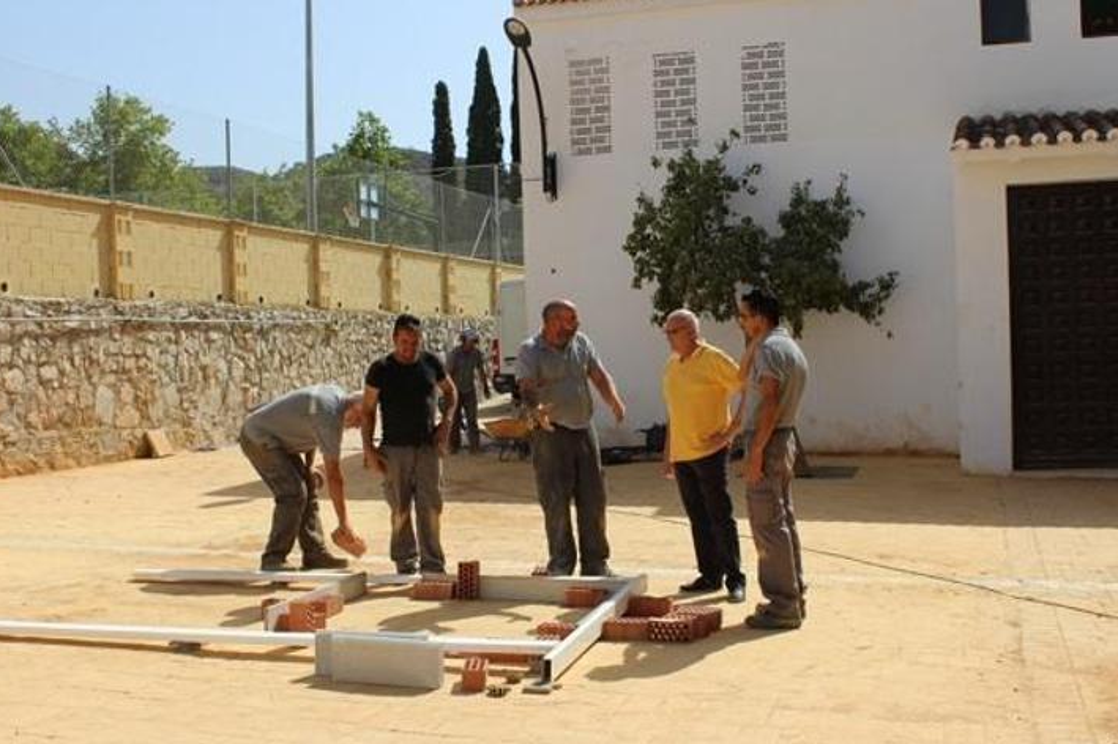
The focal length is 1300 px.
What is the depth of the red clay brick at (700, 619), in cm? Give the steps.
Opposite edges: (675, 614), (723, 614)
Actual span ≈ 25.3 cm
Span in the image = 723 − 675 = 48 px
Distance from the camera = focal length × actual span / span in the image = 1300 × 25.3 / 48 = 685.2 cm
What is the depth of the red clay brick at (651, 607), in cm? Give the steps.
Opposite edges: (626, 606), (673, 606)
Actual span ≈ 25.8 cm
Span in the image = 673 − 626 = 47 px
Distance from the camera = focal length × actual span / span in the image = 1300 × 25.8 / 47 = 713.6 cm
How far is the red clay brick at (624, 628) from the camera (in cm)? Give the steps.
Opposite edges: (602, 630), (647, 630)
Actual span ≈ 23.6 cm
Span in the image = 647 − 602 = 45 px
Distance from the camera = focal length × actual span / span in the image = 1300 × 23.6 / 45 = 681.8 cm
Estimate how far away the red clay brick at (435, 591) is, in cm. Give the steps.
Opposite edges: (410, 590), (453, 591)
Actual span ≈ 25.9 cm
Span in the image = √((453 − 410)² + (591 − 590)²) = 43 px
Distance from the camera = focal length × actual span / span in the image = 1300 × 25.9 / 43 = 783.0 cm
